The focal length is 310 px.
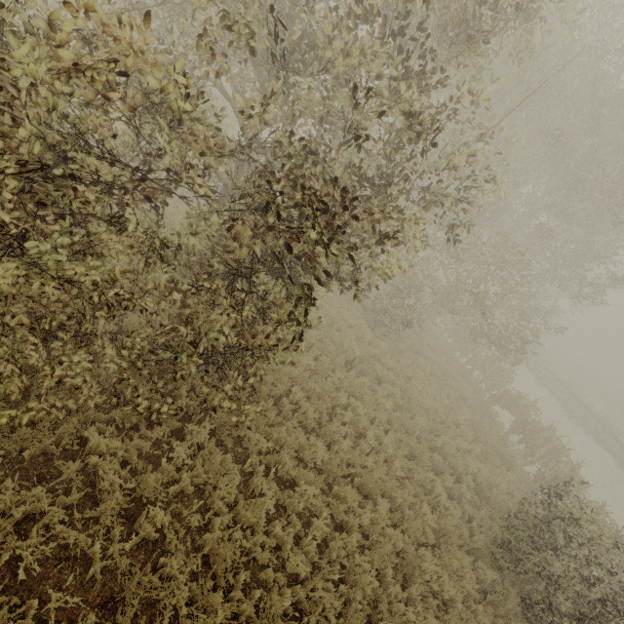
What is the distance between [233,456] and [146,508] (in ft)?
6.28

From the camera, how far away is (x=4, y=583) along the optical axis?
11.7 feet

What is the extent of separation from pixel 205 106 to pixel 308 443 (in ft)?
23.1

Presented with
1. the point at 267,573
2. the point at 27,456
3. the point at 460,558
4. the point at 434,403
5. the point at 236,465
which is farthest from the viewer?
the point at 434,403

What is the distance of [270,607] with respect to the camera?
16.6ft

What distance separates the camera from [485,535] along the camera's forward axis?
8898mm

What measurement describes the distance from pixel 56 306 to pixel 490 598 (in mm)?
10936

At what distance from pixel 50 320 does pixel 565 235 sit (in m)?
22.4

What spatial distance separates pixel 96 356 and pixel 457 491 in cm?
1059

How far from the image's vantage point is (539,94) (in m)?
13.4

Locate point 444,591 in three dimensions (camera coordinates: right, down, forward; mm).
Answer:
(3000, 6344, 7086)

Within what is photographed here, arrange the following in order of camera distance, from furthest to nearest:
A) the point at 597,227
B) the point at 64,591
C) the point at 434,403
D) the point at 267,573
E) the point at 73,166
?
the point at 597,227, the point at 434,403, the point at 267,573, the point at 64,591, the point at 73,166

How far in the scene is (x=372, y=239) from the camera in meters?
5.90

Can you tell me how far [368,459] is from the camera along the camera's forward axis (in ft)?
28.5

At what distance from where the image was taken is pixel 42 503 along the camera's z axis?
4.11m

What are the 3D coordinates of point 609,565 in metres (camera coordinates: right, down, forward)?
(6.51, 5.55, 6.82)

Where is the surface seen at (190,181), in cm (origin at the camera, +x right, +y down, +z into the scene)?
(-142, -153, 366)

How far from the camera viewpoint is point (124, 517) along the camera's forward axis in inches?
189

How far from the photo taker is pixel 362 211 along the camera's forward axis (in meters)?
3.98

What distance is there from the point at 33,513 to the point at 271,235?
504 cm

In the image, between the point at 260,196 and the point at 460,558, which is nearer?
the point at 260,196

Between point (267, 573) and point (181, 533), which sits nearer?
point (181, 533)

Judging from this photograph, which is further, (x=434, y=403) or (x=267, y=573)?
(x=434, y=403)
